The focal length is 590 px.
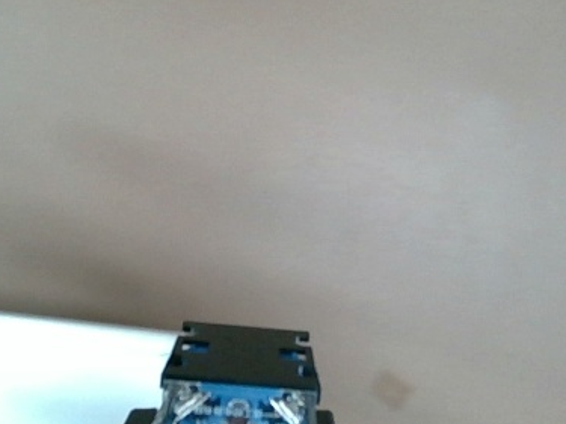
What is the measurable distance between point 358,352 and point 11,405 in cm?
27.0

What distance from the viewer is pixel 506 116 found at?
47.4 cm

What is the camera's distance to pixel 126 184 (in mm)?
490

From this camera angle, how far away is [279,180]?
0.483m

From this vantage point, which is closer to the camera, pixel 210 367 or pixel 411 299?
pixel 210 367

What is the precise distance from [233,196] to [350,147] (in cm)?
10.5

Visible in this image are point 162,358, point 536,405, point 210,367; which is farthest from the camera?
point 536,405

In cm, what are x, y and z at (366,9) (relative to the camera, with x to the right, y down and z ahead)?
(6.7, -16.5, 48.2)

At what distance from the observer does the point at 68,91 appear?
0.494 m

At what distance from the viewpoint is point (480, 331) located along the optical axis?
471 mm

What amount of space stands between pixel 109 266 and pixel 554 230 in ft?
1.201

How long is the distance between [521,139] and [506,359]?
17.8 cm

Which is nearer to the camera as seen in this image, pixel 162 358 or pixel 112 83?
pixel 162 358

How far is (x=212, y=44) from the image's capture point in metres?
0.489

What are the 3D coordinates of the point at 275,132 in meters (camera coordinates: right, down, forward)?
(-0.006, -0.066, 0.484)

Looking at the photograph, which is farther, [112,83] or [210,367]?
[112,83]

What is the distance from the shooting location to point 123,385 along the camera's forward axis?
29.6 cm

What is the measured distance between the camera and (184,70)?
1.606ft

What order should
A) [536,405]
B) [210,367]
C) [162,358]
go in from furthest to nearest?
[536,405], [162,358], [210,367]

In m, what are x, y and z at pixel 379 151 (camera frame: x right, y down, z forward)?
(0.078, -0.049, 0.479)

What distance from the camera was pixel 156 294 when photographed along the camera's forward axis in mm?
487

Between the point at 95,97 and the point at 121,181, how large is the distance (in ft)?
0.246

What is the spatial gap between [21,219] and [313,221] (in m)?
0.248
